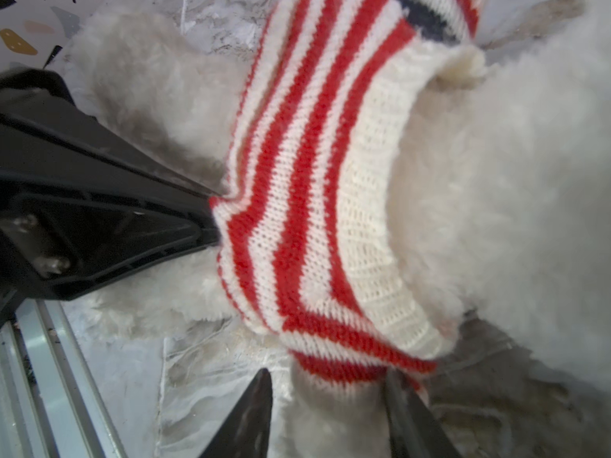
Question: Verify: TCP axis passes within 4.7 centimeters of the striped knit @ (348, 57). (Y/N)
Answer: N

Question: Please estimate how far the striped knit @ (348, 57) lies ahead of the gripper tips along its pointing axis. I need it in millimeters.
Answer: 36 millimeters

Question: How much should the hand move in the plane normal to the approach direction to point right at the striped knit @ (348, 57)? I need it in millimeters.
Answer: right by 8 millimeters, then up by 96 millimeters

